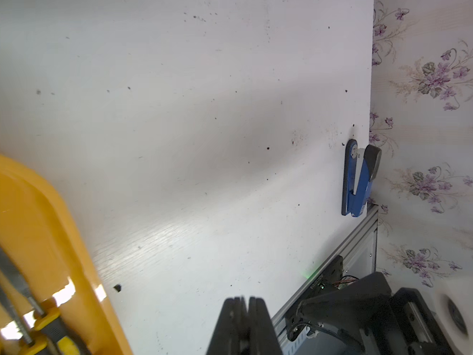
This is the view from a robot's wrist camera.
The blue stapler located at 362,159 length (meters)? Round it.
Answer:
It comes to about 0.14 meters.
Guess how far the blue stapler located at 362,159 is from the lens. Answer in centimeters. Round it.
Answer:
Close to 49 centimeters.
